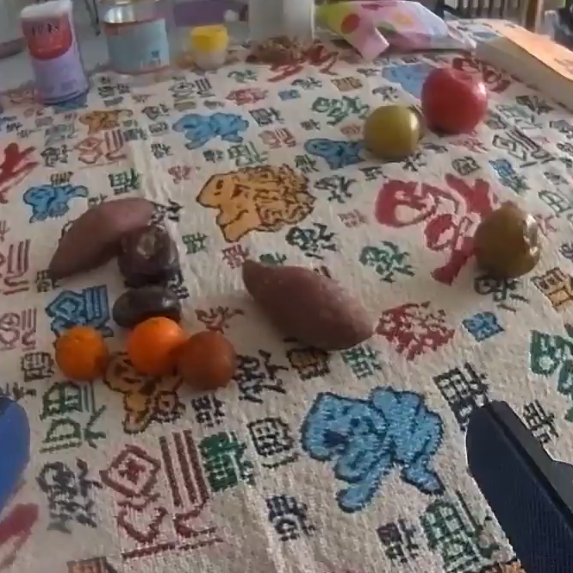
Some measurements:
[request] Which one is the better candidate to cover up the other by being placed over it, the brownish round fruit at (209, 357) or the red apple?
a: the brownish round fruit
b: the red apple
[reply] b
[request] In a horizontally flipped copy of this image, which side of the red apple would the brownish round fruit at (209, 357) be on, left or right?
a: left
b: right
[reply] b
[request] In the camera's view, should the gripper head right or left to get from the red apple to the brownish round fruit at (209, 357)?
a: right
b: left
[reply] b
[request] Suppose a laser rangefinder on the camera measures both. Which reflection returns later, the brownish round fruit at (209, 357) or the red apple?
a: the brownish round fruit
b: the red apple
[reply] b
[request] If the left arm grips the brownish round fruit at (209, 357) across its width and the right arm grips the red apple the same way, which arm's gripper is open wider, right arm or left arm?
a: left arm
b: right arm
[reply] b
